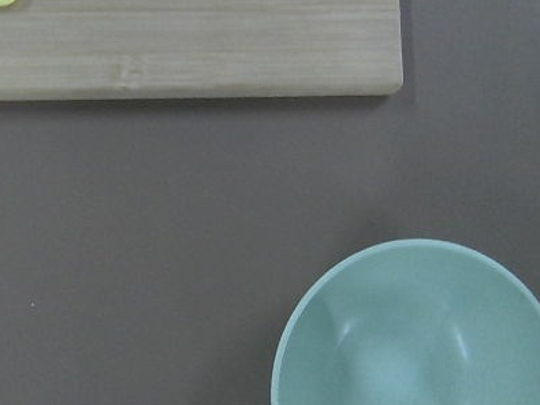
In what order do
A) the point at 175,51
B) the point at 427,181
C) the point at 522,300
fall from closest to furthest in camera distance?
the point at 522,300 → the point at 175,51 → the point at 427,181

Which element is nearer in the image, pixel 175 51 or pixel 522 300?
pixel 522 300

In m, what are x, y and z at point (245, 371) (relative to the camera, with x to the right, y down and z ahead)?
(-0.013, 0.088, 0.333)

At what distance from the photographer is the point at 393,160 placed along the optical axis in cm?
35.3

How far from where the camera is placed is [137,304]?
32.8cm

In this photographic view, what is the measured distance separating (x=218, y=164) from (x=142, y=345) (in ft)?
0.337

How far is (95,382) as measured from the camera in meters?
0.321

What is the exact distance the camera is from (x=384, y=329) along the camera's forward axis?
34.3 cm

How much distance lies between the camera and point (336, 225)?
1.136ft

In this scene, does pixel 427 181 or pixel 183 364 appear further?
pixel 427 181

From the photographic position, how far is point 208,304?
33.3 centimetres

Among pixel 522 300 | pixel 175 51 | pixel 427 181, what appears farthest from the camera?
pixel 427 181

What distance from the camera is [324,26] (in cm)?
33.7

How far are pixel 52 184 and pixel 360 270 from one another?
0.535 feet

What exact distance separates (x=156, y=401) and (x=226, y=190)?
115 mm

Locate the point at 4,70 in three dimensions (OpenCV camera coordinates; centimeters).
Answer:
(-13.4, -6.7, 31.0)

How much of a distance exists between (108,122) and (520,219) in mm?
230

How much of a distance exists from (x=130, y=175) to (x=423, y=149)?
0.523 ft

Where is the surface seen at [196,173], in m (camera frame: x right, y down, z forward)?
(-0.039, -0.016, 0.337)

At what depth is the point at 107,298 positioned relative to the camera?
1.068 ft

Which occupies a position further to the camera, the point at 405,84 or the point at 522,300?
the point at 405,84

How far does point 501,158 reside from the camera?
362 mm

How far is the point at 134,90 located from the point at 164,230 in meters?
0.074
